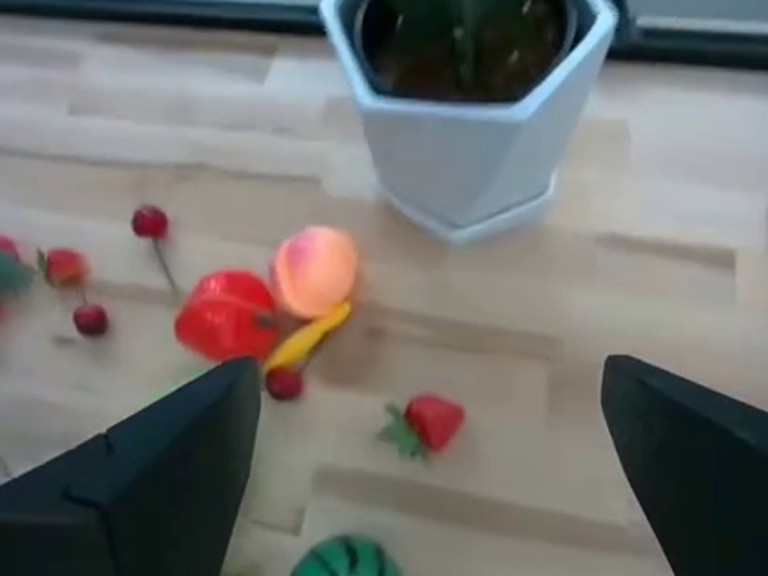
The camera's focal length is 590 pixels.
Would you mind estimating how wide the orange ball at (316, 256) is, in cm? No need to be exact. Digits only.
5
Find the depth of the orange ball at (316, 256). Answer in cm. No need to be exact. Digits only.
36
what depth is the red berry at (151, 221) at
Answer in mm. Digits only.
414
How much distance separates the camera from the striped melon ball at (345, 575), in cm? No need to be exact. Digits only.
28
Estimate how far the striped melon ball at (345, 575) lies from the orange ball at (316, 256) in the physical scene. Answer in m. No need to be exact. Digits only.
0.18
